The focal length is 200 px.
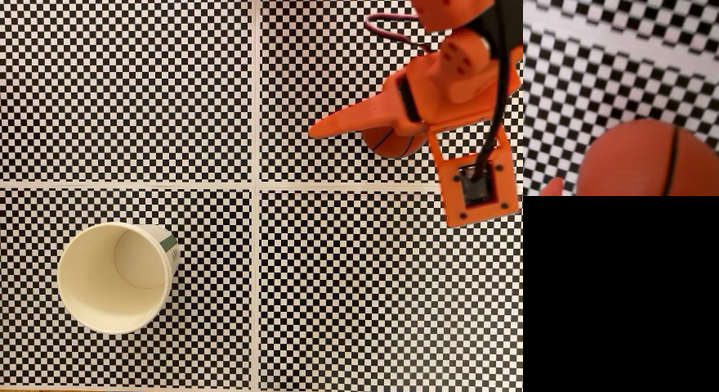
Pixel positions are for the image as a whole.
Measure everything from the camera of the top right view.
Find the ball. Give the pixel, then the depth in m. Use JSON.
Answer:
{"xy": [655, 175], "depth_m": 0.066}

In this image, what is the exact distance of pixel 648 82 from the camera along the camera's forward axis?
0.358 feet

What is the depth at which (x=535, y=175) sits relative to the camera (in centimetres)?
12.1

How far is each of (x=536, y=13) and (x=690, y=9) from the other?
3.00 inches

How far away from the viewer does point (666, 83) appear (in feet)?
0.361

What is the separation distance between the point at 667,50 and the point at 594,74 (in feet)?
0.128

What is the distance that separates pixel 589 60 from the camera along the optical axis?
103mm

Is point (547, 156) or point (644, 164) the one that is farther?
point (547, 156)

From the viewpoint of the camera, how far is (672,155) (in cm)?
7.1

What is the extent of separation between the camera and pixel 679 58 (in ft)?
0.351

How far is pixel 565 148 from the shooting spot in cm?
11.7

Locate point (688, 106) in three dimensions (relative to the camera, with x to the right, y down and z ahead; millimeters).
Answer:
(36, 5, 115)

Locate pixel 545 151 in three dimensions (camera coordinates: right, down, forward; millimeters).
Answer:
(-45, 33, 117)

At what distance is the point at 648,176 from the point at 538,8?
9.0cm

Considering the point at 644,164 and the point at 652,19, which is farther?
the point at 652,19

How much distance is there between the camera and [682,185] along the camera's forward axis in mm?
66
